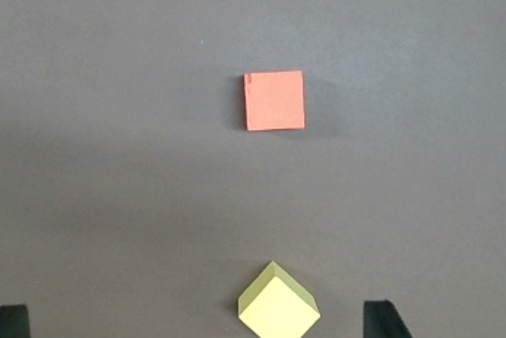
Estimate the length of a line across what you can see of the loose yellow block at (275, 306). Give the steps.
Real size ~ 7.6 cm
Edges: (250, 284), (304, 333)
Apparent size = sqrt((304 - 250)**2 + (333 - 284)**2) = 73 px
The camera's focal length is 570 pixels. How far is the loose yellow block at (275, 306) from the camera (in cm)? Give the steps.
Distance from the camera = focal length * real size / apparent size = 570 * 7.6 / 73 = 59.3 cm
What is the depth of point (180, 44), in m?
0.641
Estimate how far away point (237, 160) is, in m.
0.644
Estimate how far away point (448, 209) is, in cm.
64.5
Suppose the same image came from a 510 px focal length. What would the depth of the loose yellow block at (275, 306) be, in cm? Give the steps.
Distance from the camera = focal length * real size / apparent size = 510 * 7.6 / 73 = 53.1 cm
